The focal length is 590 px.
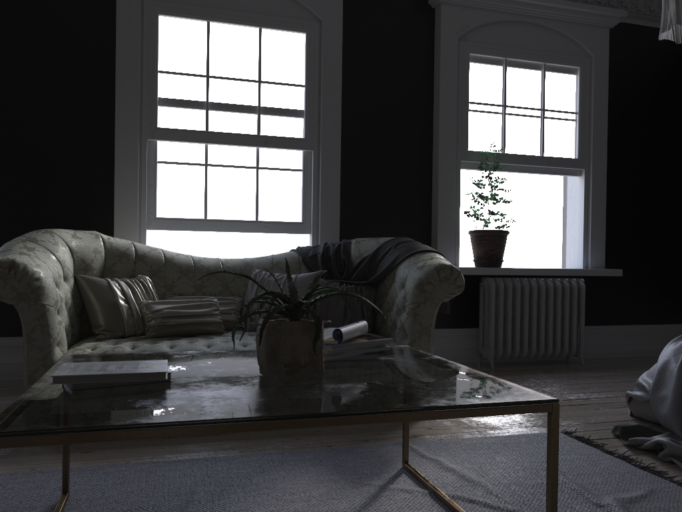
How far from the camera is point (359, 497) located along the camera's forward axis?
236 centimetres

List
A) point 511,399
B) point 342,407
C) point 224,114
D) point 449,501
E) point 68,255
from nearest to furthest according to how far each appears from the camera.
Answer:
point 342,407 → point 511,399 → point 449,501 → point 68,255 → point 224,114

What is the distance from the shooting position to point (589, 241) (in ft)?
19.3

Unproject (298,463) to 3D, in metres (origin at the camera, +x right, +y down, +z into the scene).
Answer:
(-0.20, 0.91, 2.74)

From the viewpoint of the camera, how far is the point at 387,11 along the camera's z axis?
5.39 m

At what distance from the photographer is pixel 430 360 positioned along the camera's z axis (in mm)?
2294

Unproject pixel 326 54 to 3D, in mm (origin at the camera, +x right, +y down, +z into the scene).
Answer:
(-123, -1837, 5087)

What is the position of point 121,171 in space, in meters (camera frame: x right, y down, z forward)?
(-1.72, -0.75, 4.64)

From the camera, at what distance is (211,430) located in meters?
1.39

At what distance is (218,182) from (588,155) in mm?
3647

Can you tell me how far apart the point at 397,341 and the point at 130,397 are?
95.0 inches

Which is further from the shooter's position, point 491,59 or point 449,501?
point 491,59

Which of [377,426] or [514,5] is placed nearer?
[377,426]

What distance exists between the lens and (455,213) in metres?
5.45

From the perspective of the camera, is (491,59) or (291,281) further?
(491,59)

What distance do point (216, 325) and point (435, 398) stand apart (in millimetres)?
2480

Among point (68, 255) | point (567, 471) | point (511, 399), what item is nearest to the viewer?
point (511, 399)

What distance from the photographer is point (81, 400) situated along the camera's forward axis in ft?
5.13

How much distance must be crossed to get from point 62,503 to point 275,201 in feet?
10.7

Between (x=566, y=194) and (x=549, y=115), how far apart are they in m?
0.94

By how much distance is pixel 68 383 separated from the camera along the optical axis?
163cm

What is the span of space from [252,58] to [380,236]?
1.89 metres

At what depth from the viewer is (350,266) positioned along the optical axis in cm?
447
